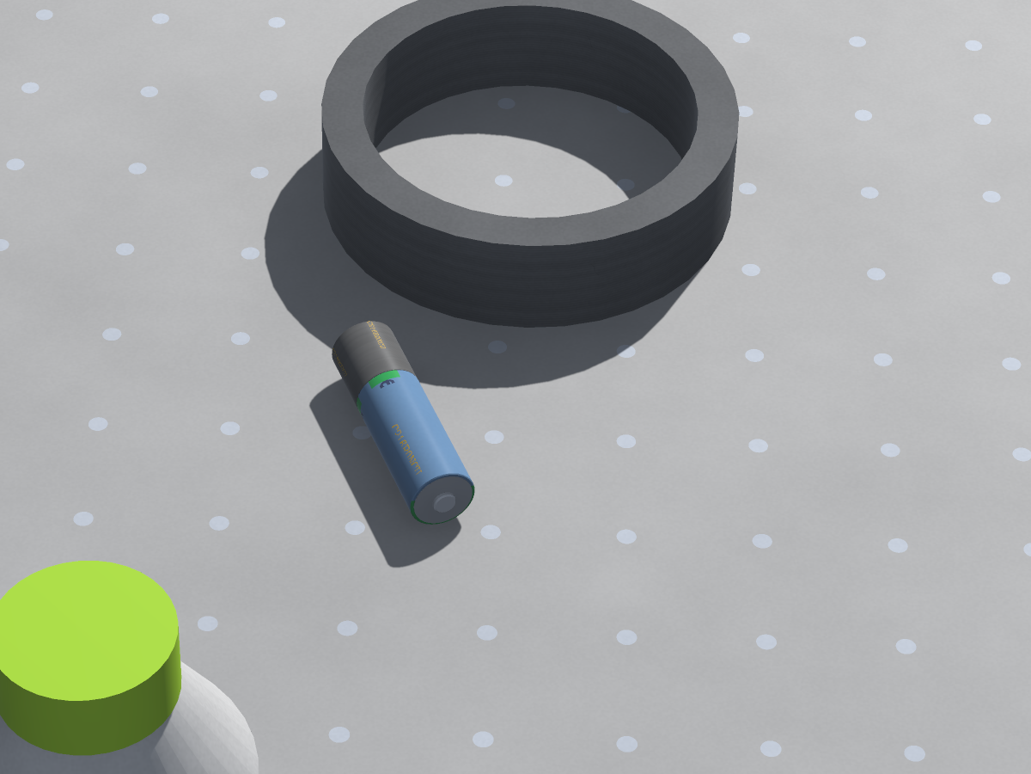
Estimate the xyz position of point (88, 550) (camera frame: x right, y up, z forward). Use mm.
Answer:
(-88, -34, 721)

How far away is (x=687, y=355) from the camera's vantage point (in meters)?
0.77

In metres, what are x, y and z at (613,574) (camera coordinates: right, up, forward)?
(0.020, -0.039, 0.720)

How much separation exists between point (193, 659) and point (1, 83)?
19.1 centimetres

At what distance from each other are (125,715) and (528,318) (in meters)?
0.24

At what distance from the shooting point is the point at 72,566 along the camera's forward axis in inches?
22.14

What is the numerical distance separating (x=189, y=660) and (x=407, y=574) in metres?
0.05

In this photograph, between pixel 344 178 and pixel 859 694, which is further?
pixel 344 178

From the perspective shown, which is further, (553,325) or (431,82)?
(431,82)

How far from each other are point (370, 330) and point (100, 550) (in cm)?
7.7

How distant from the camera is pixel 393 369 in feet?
2.44

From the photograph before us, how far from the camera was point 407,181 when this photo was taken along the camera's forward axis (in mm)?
772

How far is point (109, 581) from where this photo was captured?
0.56 meters

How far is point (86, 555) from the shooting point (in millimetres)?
720

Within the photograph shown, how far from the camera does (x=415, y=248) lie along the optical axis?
0.77 metres

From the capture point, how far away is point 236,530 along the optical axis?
2.384ft

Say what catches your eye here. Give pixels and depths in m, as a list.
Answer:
- battery (403,423): 0.731 m
